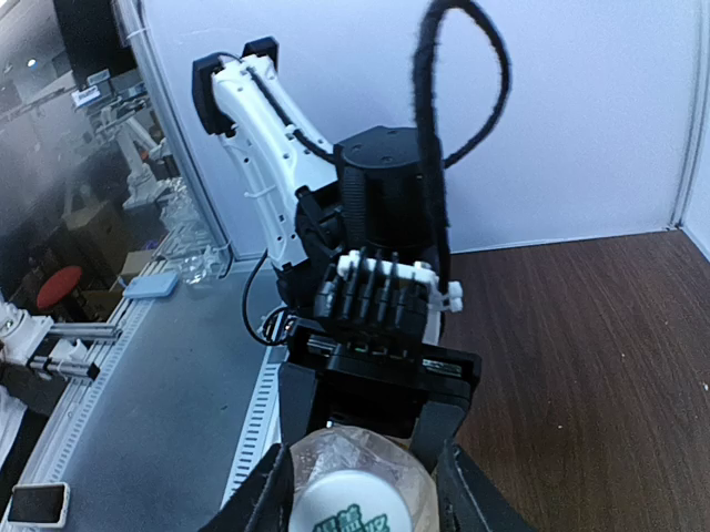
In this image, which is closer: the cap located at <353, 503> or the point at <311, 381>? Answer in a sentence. In the comparison between the cap located at <353, 503> and the point at <311, 381>, the closer to the camera is the cap located at <353, 503>.
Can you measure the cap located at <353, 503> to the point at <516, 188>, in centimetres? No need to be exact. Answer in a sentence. A straight line from the cap located at <353, 503> to the point at <516, 188> would be 66 centimetres long.
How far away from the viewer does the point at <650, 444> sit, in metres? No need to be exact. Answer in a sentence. Measured from the camera, the point at <650, 444> is 0.32 metres away.
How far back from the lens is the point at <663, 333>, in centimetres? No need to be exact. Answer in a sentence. Relative to the camera, the point at <663, 333> sits at a depth of 43 centimetres.
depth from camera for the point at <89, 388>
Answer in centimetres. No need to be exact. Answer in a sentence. From the viewpoint of this photo, the point at <89, 388> is 58 centimetres away.
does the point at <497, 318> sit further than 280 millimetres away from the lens Yes.
